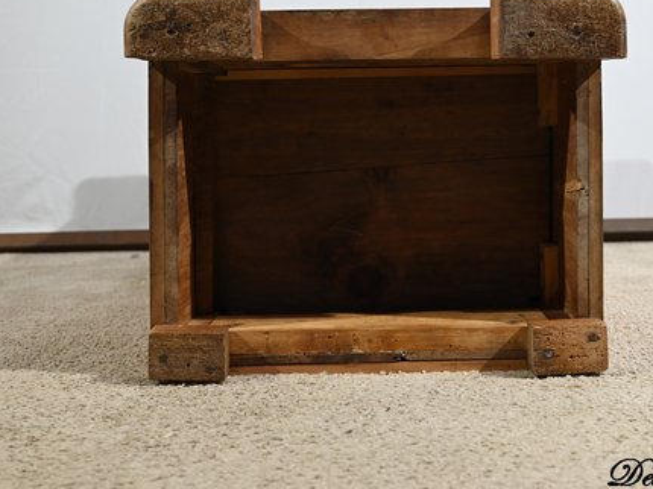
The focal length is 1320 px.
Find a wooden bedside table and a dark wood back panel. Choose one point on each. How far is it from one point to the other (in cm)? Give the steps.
Wooden bedside table: at (375, 184), depth: about 118.3 cm
Dark wood back panel: at (378, 195), depth: about 118.2 cm
Offset in the image plane: about 1.0 cm
Depth offset = 118.3 - 118.2 = 0.1 cm
Total distance = sqrt(offset in the image plane^2 + depth offset^2) = sqrt(1.0^2 + 0.1^2) = 1.0 cm
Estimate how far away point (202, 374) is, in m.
1.04
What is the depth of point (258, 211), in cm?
118.3
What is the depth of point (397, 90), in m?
1.19
